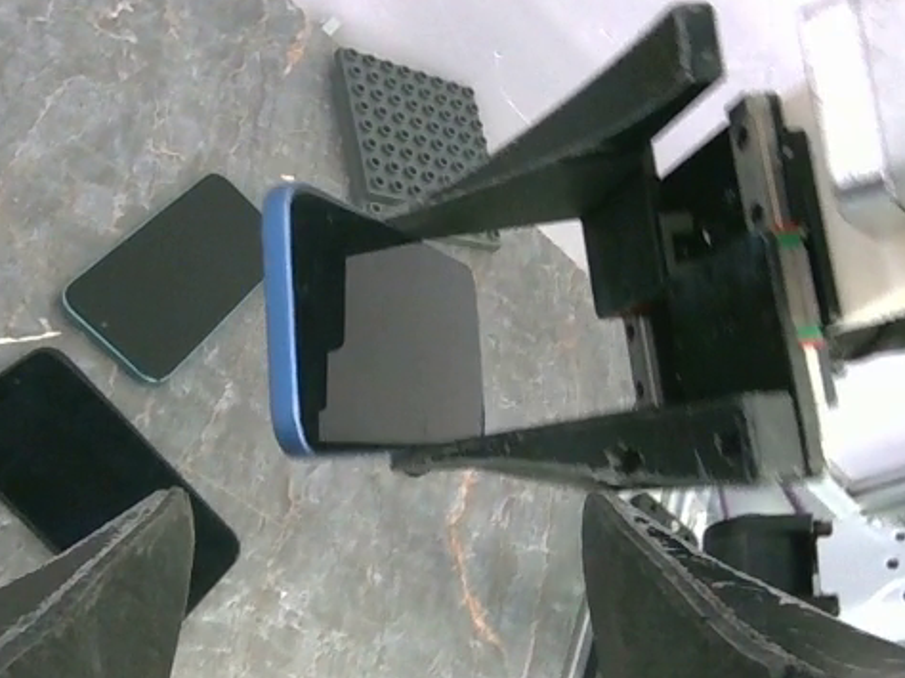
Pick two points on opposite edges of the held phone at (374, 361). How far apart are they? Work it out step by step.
Actual span ≈ 6.8 cm
Opposite edges: (366, 215), (380, 452)
Span in pixels = √((380 − 366)² + (452 − 215)²) = 237 px
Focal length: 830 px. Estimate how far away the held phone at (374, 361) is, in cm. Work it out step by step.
Depth = focal length × actual span / span in pixels = 830 × 6.8 / 237 = 23.8 cm
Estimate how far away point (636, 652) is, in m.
0.110
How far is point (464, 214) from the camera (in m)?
0.264
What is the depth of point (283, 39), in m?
0.602
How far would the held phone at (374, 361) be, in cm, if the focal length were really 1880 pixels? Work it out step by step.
Depth = focal length × actual span / span in pixels = 1880 × 6.8 / 237 = 53.9 cm
